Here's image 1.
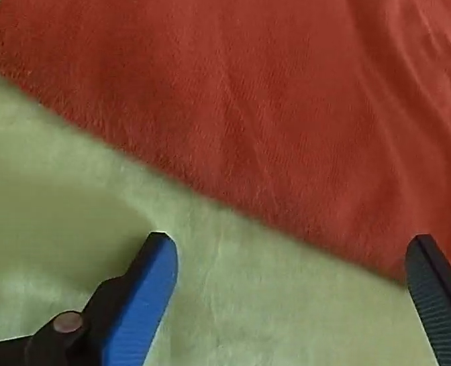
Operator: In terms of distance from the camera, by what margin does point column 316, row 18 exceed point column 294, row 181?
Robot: Point column 316, row 18 is farther by 1.0 inches.
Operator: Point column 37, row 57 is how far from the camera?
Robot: I'd say 5.2 inches.
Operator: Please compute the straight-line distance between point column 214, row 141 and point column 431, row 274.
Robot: 3.6 inches or so.
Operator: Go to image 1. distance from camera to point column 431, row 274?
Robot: Point column 431, row 274 sits about 3.7 inches away.
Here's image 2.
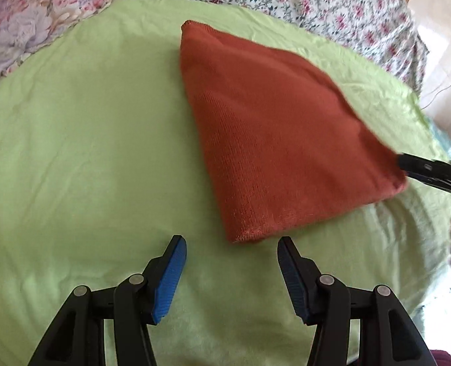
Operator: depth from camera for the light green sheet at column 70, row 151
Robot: It's about 5.7 inches away.
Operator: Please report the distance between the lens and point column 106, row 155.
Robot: Roughly 6.0 inches.
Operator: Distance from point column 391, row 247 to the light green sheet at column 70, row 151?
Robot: I'd say 13.9 inches.
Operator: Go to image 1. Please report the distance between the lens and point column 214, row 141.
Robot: 6.0 inches.
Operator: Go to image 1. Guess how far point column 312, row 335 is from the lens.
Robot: It's roughly 6.2 inches from the lens.
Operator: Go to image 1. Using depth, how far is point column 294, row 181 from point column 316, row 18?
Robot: Estimated: 3.4 inches.
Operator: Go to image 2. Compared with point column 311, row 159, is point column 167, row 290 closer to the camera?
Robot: Yes
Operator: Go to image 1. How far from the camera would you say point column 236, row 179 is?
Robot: Point column 236, row 179 sits about 6.1 inches away.
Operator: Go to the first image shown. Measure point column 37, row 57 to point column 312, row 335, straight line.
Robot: Estimated: 5.8 inches.
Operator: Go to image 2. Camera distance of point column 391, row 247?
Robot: I'd estimate 6.7 inches.
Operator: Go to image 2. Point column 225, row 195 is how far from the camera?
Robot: 5.6 inches from the camera.
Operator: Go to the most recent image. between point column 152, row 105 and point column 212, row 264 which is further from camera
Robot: I'd go with point column 152, row 105.
